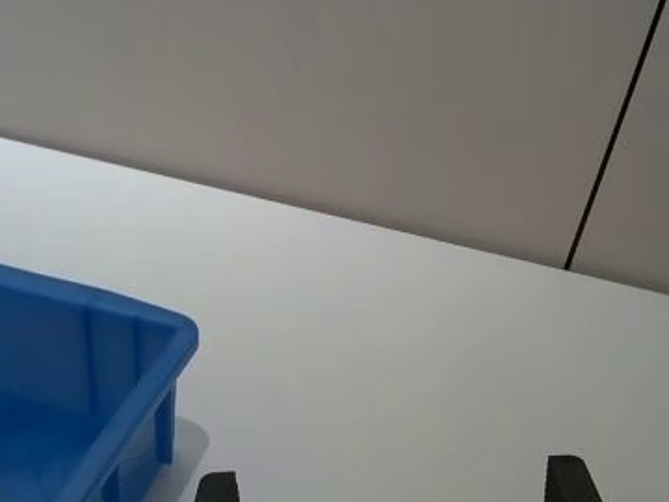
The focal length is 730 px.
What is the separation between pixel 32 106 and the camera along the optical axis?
597mm

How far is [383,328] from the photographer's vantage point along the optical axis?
1.519ft

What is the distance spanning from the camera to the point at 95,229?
1.677 feet

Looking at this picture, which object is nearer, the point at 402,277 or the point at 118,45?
the point at 402,277

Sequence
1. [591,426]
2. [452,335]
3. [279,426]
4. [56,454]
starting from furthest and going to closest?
[452,335] > [591,426] > [279,426] > [56,454]

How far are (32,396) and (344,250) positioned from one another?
24.2 cm

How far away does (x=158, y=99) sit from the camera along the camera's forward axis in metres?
0.572

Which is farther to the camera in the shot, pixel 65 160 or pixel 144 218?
pixel 65 160

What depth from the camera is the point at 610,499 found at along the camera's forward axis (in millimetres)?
368

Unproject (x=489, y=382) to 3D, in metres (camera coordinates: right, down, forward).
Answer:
(0.094, 0.079, 0.433)

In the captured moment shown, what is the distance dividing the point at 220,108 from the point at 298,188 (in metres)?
0.084

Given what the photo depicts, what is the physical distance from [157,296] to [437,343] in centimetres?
17.7

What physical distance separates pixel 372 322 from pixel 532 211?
17.2 cm

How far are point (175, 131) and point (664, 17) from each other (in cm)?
35.9

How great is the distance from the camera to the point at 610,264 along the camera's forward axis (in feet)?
1.846

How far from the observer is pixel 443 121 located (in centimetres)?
53.5

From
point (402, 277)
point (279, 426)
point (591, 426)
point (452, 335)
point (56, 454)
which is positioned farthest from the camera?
point (402, 277)

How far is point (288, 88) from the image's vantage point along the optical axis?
1.794 ft

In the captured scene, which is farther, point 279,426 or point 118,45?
point 118,45

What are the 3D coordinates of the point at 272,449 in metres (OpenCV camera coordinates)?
(-0.031, 0.100, 0.367)

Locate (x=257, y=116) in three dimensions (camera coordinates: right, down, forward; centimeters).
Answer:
(-5.7, -10.1, 56.3)

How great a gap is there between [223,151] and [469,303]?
0.227 m

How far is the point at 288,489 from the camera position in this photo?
13.67 inches
